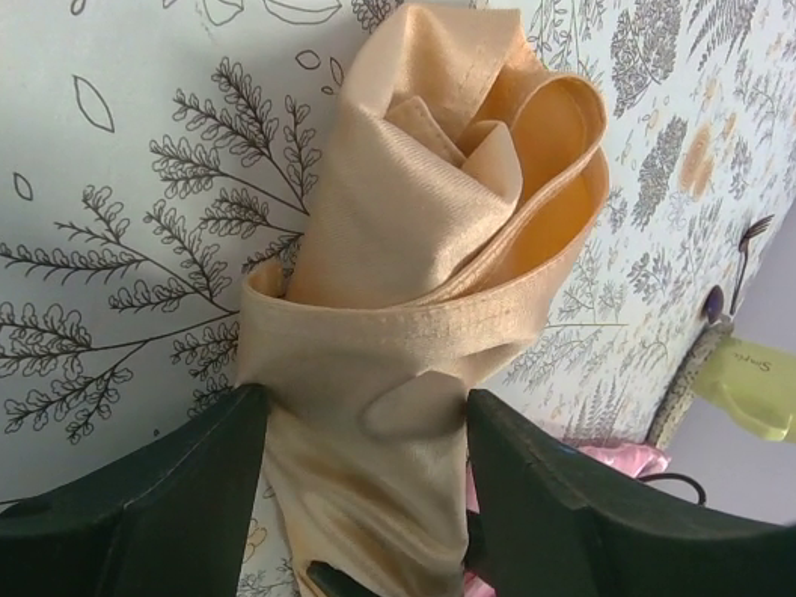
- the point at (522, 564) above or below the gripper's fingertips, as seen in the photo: below
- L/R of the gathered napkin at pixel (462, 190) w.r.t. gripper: right
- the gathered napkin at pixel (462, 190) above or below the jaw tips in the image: above
